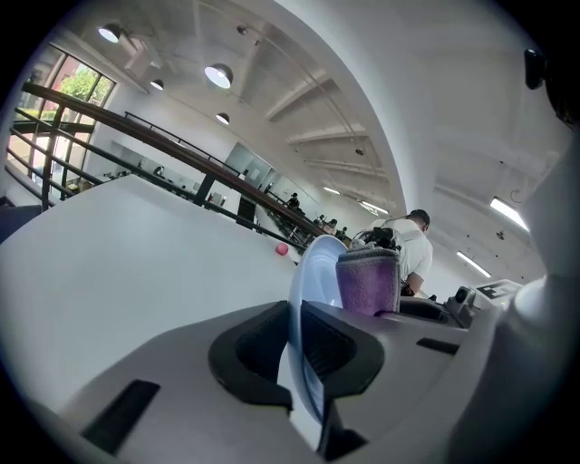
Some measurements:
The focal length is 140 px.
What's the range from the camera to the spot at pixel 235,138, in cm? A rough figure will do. Approximately 479 cm.
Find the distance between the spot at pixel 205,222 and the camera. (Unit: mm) That's 587 mm.
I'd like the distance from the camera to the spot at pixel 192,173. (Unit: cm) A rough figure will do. The camera is 452 cm from the spot at pixel 192,173.
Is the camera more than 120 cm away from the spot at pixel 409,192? Yes.
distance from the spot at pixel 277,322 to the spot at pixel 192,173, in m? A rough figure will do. roughly 6.36 m
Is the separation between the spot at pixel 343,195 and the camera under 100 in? No.
